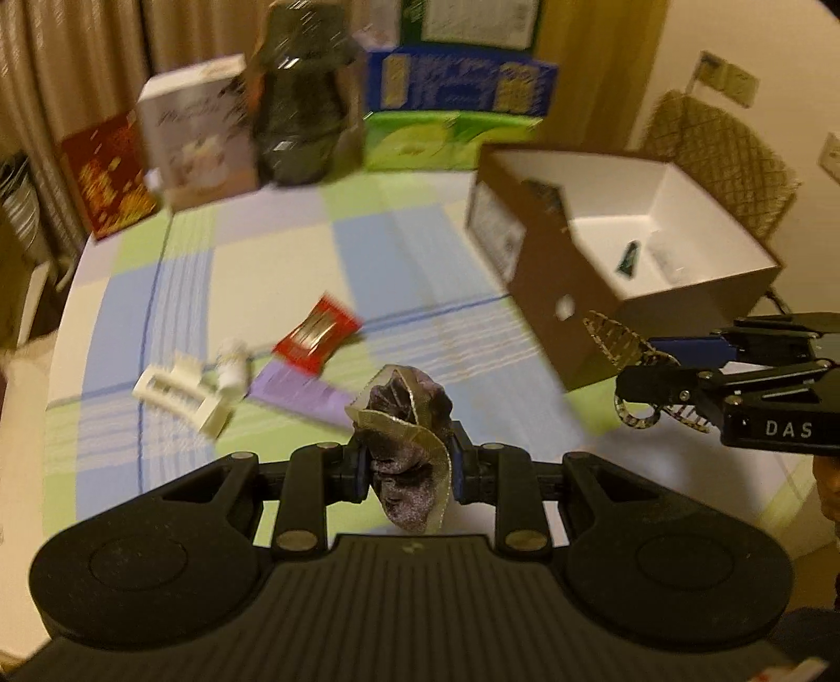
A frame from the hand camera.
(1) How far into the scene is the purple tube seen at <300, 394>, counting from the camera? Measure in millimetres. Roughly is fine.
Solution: About 283 millimeters from the camera.
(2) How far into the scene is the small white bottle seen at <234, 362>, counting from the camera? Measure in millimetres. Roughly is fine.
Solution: About 293 millimeters from the camera.
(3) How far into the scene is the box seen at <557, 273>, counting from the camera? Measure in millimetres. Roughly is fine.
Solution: About 300 millimeters from the camera.
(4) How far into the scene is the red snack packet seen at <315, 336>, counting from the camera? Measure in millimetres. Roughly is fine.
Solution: About 317 millimeters from the camera.
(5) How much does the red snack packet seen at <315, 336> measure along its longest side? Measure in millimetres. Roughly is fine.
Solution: Somewhere around 68 millimeters.
